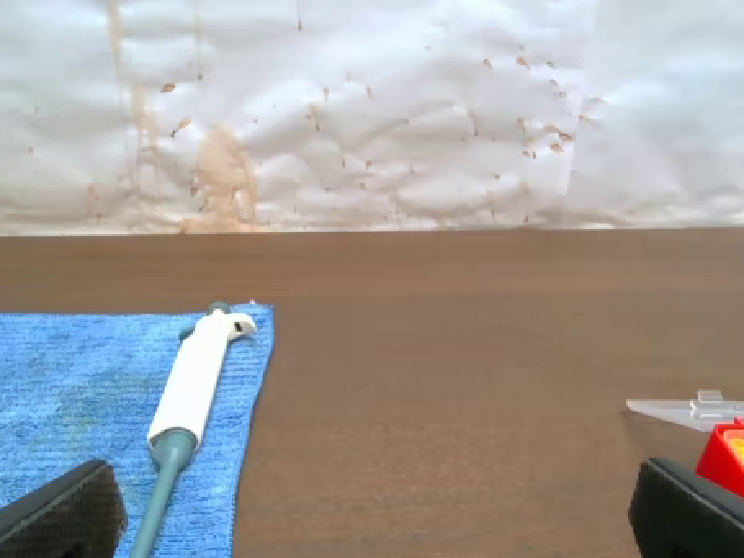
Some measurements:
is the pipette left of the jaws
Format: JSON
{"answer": true}

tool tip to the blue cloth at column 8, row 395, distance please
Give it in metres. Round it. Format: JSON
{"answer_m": 0.37}

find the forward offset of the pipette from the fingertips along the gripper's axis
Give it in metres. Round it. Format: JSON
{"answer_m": 0.17}

